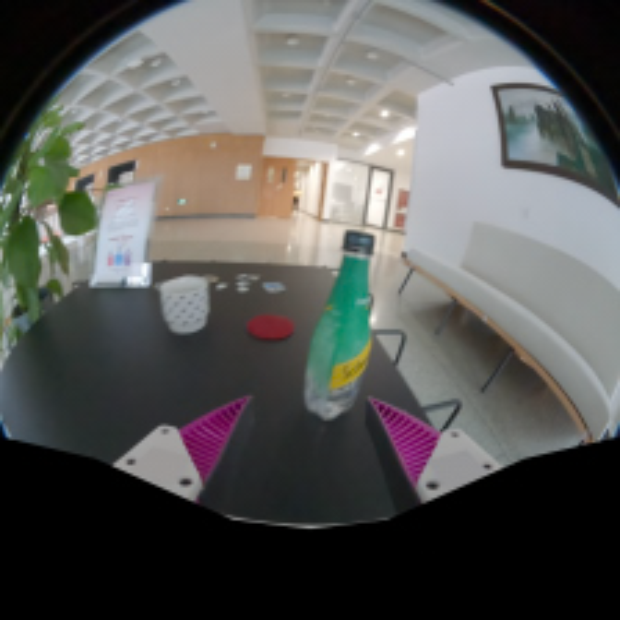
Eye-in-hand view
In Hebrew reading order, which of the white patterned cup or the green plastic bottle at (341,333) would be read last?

the white patterned cup

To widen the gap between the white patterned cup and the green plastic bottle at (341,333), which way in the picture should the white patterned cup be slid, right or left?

left

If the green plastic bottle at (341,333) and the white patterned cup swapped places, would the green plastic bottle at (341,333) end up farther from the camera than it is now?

yes

